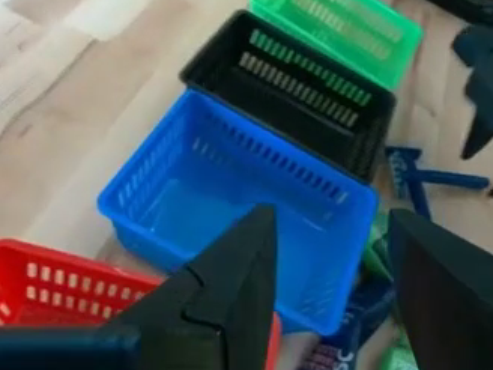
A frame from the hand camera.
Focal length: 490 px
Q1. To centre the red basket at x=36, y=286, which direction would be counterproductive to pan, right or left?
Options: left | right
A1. right

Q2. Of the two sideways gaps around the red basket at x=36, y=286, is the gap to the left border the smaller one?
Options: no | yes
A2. yes

